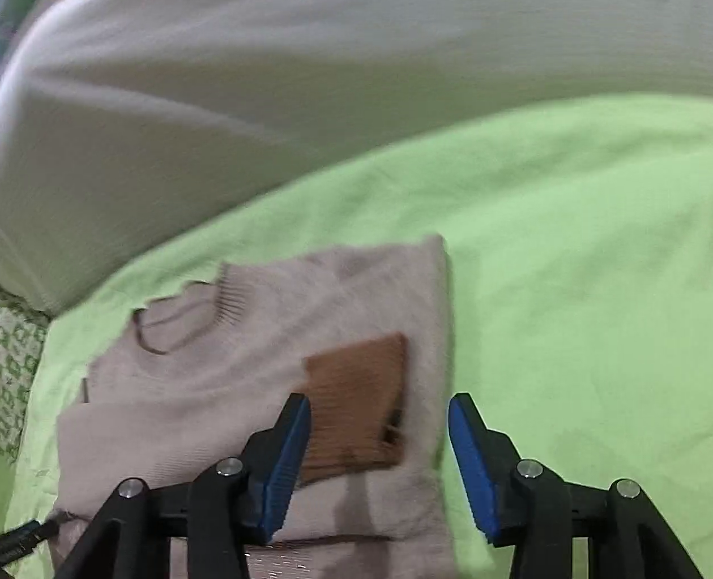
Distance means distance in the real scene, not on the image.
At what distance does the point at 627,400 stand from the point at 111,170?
45.8 centimetres

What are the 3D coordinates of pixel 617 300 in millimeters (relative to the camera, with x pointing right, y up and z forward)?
(137, -3, 146)

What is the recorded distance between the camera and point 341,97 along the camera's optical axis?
25.3cm

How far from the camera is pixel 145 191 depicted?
0.311 m

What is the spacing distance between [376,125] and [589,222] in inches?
7.21

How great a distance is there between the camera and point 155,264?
363mm

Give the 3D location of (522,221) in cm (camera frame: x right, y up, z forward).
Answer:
(10.7, 4.6, 20.5)

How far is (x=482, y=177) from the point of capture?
0.237 meters

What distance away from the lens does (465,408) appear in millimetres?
101

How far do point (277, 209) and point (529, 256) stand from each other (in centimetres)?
22.2

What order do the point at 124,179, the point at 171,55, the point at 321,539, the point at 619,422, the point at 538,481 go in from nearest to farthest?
the point at 538,481 < the point at 619,422 < the point at 321,539 < the point at 171,55 < the point at 124,179

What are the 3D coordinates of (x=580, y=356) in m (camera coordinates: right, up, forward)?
(0.109, -0.031, 0.142)

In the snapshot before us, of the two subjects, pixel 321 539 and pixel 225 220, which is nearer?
pixel 321 539

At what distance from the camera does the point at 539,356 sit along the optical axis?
0.155 metres

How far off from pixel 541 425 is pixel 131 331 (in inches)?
15.15

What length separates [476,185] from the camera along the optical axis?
0.237 metres

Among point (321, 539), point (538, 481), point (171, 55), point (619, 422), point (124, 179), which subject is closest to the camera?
point (538, 481)

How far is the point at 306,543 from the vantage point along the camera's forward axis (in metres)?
0.158

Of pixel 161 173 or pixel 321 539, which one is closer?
pixel 321 539

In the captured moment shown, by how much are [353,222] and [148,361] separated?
0.236 m

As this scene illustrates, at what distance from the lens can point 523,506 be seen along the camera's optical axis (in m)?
0.060

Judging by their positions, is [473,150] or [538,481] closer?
[538,481]

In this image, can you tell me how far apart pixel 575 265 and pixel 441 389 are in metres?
0.105
